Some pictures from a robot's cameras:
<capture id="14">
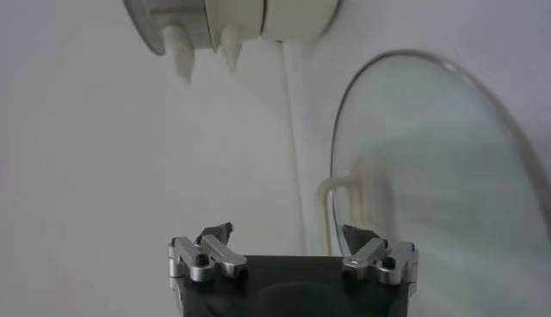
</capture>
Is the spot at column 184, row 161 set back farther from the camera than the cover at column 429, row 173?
Yes

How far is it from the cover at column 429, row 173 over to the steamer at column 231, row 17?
Approx. 24.1 centimeters

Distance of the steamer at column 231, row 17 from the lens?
Approx. 29.4 centimeters

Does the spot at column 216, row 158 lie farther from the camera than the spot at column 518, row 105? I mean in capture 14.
Yes

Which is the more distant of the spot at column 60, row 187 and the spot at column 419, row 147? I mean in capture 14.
The spot at column 60, row 187

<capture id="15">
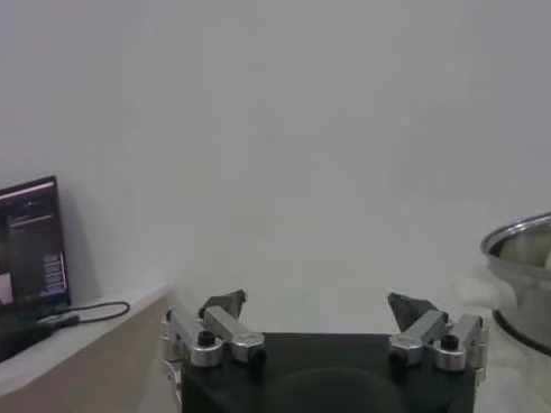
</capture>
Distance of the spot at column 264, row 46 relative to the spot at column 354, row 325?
Approx. 51.5 centimeters

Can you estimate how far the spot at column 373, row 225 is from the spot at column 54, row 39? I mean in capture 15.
Approx. 69.4 centimeters

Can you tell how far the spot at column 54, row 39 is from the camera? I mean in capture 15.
Approx. 73.2 centimeters

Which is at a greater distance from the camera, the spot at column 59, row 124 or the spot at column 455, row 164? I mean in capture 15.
The spot at column 59, row 124

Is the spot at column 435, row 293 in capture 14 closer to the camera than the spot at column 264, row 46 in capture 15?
Yes

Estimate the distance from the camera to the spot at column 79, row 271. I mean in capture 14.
Approx. 55.4 centimeters

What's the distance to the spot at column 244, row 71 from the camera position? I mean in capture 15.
Approx. 65.6 centimeters

